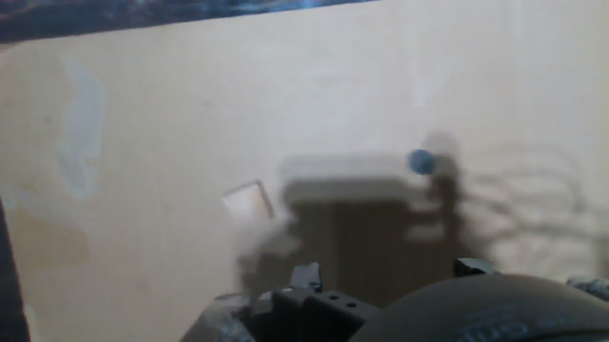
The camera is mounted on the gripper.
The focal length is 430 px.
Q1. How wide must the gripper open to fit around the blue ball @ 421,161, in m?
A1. 0.021 m

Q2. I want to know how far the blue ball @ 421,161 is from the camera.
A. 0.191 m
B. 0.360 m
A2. B

